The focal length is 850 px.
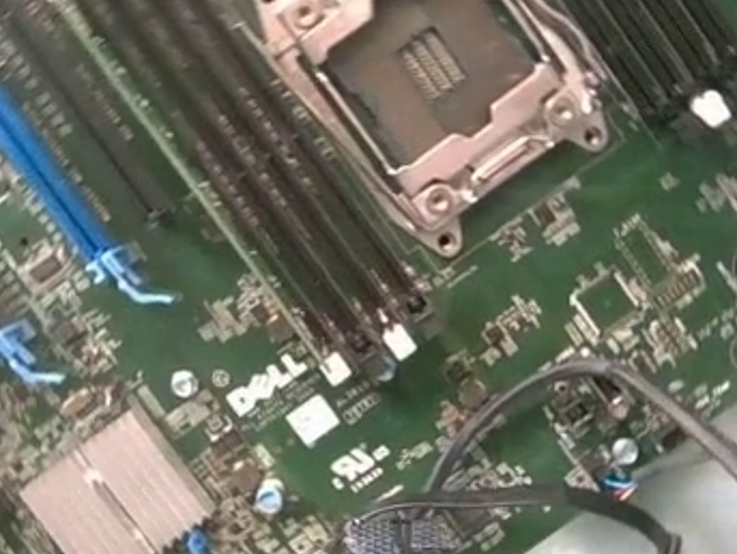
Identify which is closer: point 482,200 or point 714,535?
point 482,200

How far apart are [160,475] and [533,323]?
125 millimetres

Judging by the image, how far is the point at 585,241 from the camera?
0.27 meters

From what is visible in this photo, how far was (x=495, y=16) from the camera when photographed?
0.844 ft

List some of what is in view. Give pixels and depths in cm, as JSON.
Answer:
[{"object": "socket", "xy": [432, 65], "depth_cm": 25.9}, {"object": "small heatsink", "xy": [112, 499], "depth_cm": 26.2}]

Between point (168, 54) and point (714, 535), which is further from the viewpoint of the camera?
point (714, 535)

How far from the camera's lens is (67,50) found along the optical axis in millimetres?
258

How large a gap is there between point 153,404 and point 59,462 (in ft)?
0.11

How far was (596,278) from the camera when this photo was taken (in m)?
0.27

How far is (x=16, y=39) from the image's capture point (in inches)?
9.85

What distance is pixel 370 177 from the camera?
258 millimetres

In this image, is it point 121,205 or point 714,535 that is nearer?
point 121,205

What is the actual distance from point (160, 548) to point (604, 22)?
211 millimetres

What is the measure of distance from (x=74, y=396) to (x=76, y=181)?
0.222ft

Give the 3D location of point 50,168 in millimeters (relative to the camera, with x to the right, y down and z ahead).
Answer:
(-96, -33, 252)

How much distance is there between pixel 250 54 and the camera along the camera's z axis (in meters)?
0.26

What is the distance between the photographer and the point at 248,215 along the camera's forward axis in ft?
0.86

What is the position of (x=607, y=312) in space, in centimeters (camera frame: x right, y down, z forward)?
(7.5, 1.1, 26.9)
